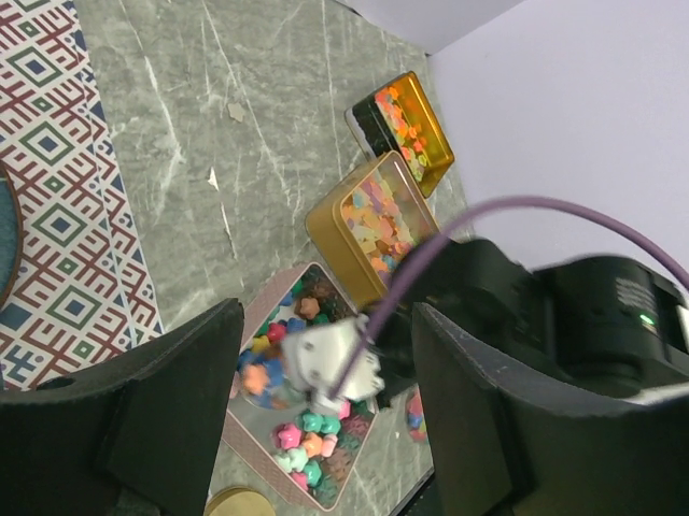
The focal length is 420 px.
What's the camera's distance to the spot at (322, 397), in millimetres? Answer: 294 millimetres
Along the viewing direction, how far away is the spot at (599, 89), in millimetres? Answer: 742 millimetres
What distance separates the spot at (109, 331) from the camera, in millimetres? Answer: 312 millimetres
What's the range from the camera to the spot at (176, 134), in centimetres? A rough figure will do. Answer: 40 centimetres
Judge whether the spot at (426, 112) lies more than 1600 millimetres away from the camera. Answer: no
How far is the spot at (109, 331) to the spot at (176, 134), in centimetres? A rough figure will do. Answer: 19 centimetres
